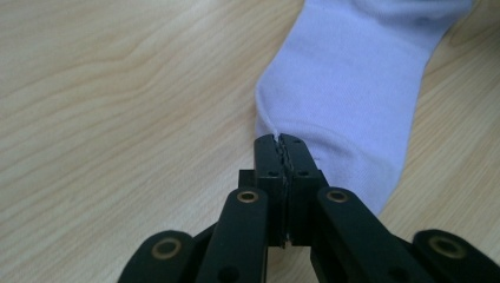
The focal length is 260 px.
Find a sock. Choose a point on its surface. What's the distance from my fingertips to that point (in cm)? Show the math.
Where the fingertips would meet: pixel (273, 146), depth ≈ 11.2 cm
Sock: pixel (339, 83), depth ≈ 13.4 cm
Forward = object depth − fingertip depth = 13.4 − 11.2 = 2.2 cm
Right of the fingertips ≈ 3.7 cm
Down from the fingertips ≈ -3.3 cm
Straight-line distance = √(forward² + right² + down²) = √(2.2² + 3.7² + (-3.3)²) = 5.4 cm
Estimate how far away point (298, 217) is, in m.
0.077
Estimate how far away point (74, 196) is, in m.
0.110
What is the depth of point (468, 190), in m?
0.120
